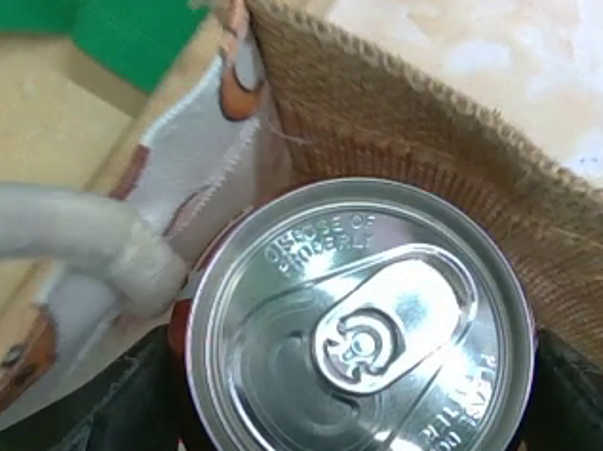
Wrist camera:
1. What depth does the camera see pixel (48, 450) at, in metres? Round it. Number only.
0.09
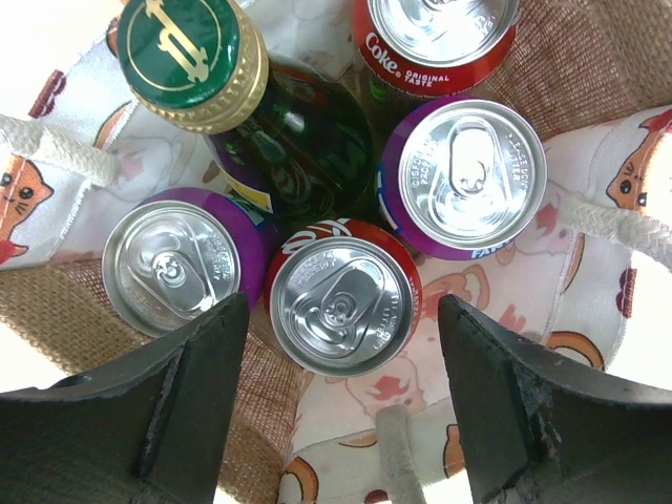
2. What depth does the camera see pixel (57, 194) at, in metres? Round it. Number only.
0.13
